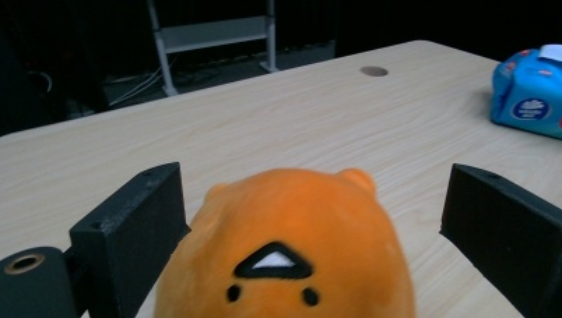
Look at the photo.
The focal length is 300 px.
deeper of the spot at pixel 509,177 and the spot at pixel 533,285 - The spot at pixel 509,177
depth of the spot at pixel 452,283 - 0.217 m
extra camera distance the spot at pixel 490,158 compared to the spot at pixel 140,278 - 0.263 m
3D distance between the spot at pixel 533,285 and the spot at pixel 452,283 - 0.175 m
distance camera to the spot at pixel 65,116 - 1.684 m
